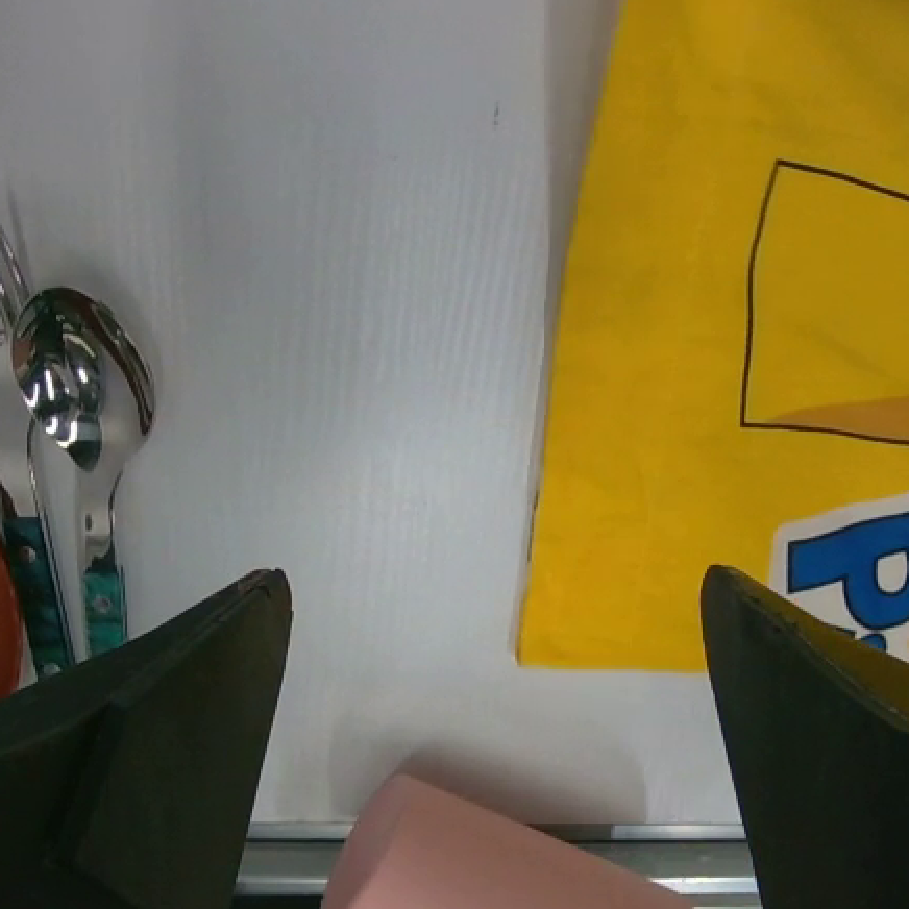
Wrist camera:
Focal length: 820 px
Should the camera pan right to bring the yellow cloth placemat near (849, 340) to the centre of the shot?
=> yes
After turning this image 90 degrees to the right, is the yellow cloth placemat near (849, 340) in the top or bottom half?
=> bottom
